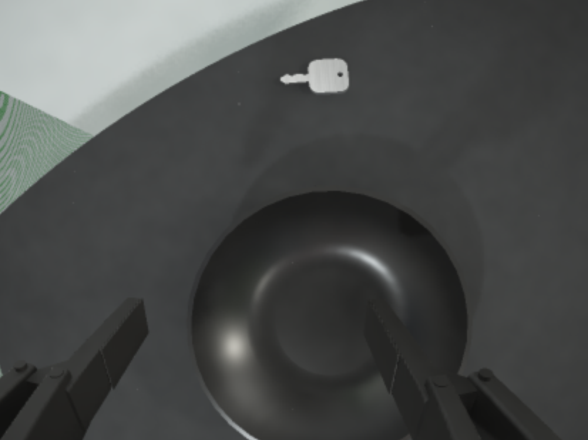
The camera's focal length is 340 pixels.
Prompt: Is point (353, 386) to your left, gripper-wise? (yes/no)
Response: no

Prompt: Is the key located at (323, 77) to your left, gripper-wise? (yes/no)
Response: no

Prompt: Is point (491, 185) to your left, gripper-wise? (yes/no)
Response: no

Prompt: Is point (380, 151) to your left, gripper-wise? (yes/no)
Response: no

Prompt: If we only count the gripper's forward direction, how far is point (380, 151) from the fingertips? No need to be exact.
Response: 10 cm.

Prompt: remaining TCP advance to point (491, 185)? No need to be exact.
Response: I'd say 8 cm.

